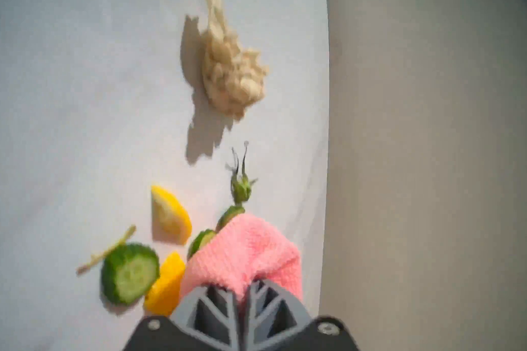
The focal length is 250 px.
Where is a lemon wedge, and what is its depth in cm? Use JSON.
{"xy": [170, 220], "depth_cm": 12.0}
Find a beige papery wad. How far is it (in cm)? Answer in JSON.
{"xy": [233, 74], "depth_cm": 13.1}
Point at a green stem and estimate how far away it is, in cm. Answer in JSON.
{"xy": [240, 186], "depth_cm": 18.6}
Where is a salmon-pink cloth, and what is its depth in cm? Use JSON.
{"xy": [240, 253], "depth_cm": 11.3}
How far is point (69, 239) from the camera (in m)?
0.079
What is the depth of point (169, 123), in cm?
12.0
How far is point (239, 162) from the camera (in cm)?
19.4
